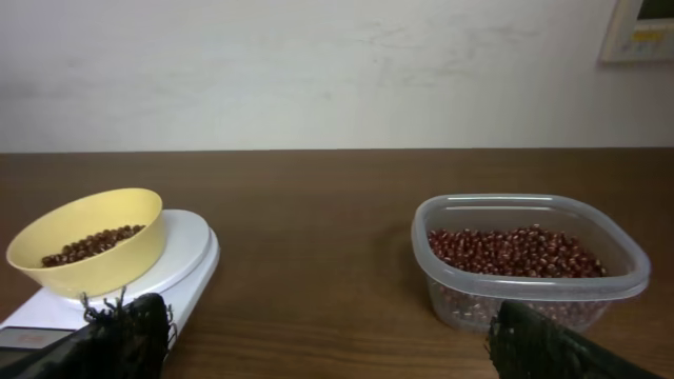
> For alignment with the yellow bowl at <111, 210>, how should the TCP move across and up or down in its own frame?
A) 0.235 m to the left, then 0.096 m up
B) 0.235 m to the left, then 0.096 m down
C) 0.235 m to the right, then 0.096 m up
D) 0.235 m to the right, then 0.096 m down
B
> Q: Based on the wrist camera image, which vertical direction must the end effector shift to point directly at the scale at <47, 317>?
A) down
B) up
A
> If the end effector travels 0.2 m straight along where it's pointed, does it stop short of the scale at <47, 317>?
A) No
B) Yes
A
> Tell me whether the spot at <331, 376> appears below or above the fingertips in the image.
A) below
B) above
A
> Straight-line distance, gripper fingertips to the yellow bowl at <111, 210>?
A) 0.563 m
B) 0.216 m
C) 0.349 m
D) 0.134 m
C
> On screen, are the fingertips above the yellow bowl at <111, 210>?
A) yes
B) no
B
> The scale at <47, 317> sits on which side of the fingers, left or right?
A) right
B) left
B
